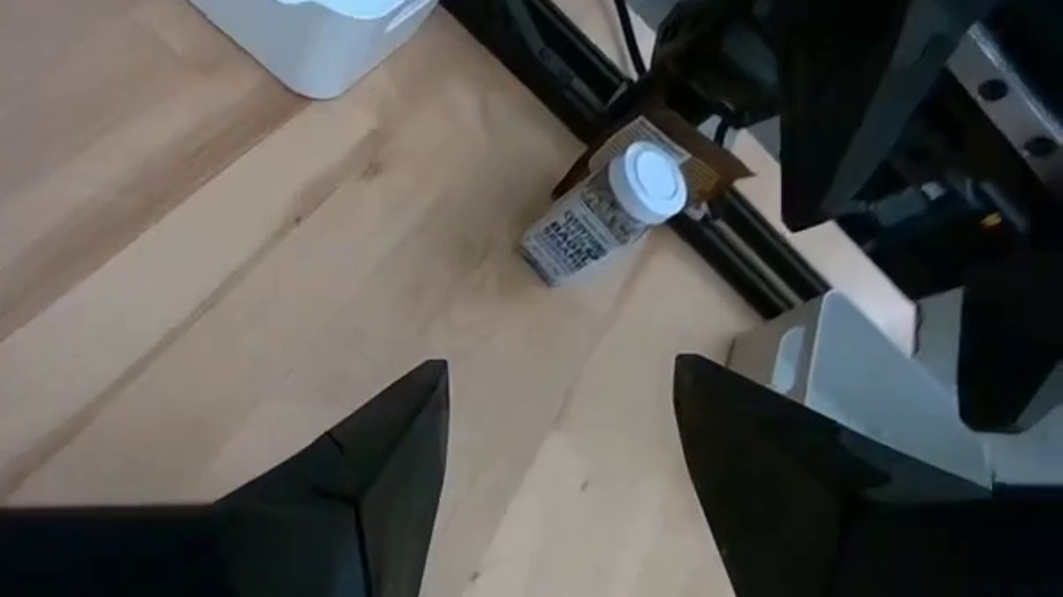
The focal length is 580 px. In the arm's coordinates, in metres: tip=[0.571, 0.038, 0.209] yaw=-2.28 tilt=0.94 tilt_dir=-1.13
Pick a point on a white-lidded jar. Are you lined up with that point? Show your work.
White-lidded jar: at (631, 195)
Going straight down, the gripper lands at: (305, 491)
Gap right in the picture ≈ 0.119 m
Gap up in the picture ≈ 0.141 m
Picture right, in the arm's axes = (cos(yaw), sin(yaw)) = (cos(-2.28), sin(-2.28)) = (-0.651, -0.759)
Picture up, in the arm's axes = (-sin(yaw), cos(yaw)) = (0.759, -0.651)
Move = gap right * picture right + gap up * picture up = 0.119 * (-0.651, -0.759) + 0.141 * (0.759, -0.651) = (0.030, -0.182) m
Goal = tip + move = (0.571, 0.038) + (0.030, -0.182) = (0.601, -0.144) m
Distance to move = sqrt(0.030^2 + (-0.182)^2) = 0.184 m
Lined up (within 0.02 m)? 0.184 >= 0.02, so no
